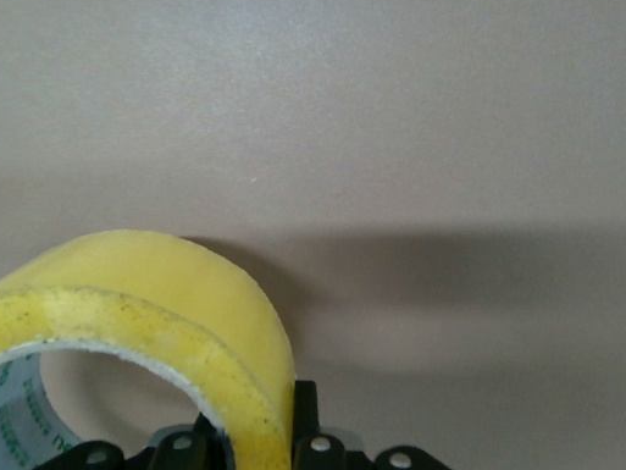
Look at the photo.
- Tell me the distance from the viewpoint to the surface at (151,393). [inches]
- 7.9 in.
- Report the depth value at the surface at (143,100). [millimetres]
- 184 mm.
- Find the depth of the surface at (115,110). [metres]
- 0.186 m.
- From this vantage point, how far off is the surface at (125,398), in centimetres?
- 20.1 cm.
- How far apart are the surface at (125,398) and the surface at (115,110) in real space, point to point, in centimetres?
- 12.2 cm.
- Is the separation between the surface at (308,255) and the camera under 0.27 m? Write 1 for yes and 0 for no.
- 1
